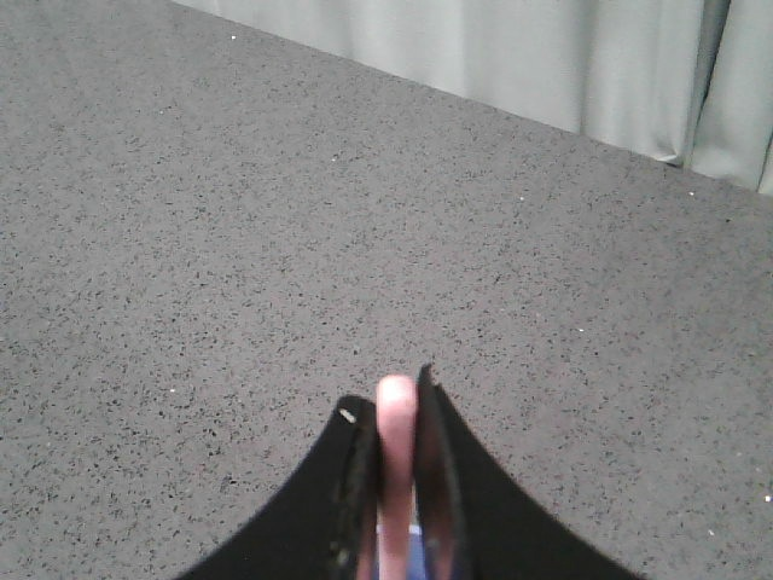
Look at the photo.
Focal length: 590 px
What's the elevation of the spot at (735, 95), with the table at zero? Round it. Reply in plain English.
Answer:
It's 0.08m up.
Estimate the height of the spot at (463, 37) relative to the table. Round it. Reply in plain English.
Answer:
Its height is 0.06m.
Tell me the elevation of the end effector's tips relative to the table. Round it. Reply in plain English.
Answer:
The tips are 0.22m up.
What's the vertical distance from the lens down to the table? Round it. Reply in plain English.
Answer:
It's 0.33m up.
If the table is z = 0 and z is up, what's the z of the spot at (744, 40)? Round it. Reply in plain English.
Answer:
Its height is 0.12m.
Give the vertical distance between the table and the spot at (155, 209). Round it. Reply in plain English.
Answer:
Its height is 0.00m.
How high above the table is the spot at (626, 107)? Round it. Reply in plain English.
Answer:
Its height is 0.03m.
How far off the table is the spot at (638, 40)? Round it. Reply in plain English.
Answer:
It's 0.09m up.
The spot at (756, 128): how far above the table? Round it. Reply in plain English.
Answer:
It's 0.05m up.
